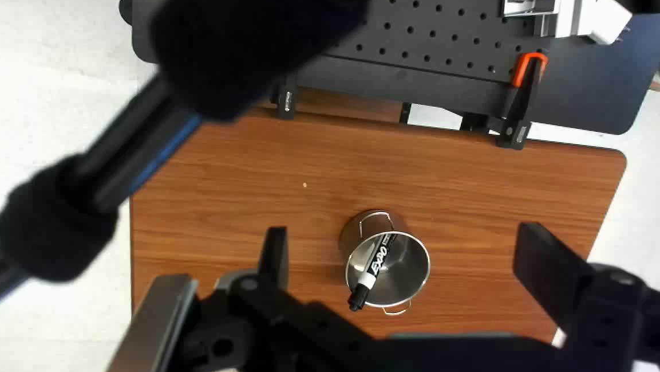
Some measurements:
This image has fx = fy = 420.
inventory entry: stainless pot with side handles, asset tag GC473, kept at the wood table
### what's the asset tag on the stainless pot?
the asset tag for the pot is GC473.

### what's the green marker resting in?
the marker is black and white, and it's in a metal pot

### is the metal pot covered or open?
open, no lid on it

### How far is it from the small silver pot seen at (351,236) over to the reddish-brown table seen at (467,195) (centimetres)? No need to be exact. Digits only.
16

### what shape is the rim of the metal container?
the rim is round.

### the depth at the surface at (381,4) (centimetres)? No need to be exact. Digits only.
44

